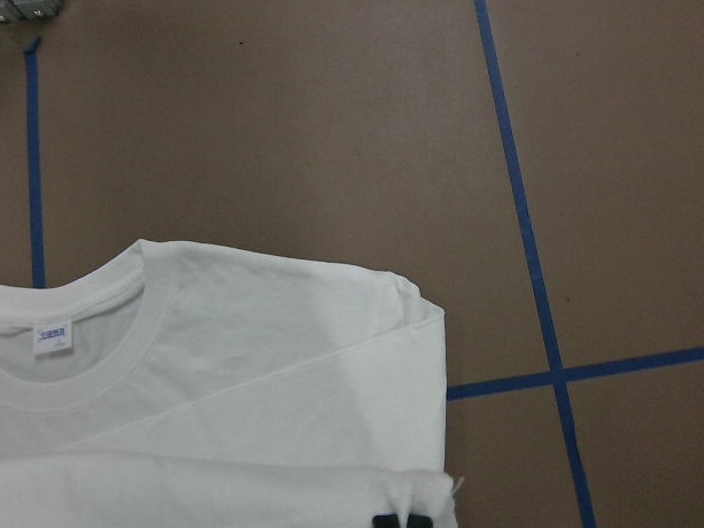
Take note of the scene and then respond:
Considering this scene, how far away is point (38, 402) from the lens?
0.409 m

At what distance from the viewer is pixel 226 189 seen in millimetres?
444

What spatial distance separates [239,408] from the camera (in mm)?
406

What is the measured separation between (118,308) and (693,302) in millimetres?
455

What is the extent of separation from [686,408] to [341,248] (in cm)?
29.2

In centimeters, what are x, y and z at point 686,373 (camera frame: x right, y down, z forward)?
(25.8, 8.5, 40.7)

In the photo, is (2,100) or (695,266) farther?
(2,100)

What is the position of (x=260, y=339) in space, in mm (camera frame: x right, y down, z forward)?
(-72, 59, 417)

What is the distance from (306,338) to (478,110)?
0.788 ft

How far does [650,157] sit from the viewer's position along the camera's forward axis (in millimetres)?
440

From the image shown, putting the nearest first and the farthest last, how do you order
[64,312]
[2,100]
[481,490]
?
1. [481,490]
2. [64,312]
3. [2,100]

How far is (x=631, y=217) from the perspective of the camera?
16.98 inches

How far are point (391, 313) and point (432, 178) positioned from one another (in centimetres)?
11.9

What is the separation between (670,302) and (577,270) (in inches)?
2.99

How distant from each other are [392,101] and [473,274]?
0.164m

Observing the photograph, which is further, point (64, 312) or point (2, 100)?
point (2, 100)

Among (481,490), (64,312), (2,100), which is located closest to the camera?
(481,490)

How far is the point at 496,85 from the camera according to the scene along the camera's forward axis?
456 mm

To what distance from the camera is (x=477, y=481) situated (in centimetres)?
39.5

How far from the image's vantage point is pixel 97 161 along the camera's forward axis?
17.71 inches

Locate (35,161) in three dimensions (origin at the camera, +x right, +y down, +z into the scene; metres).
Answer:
(-0.269, -0.087, 0.450)

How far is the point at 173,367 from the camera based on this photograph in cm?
41.3
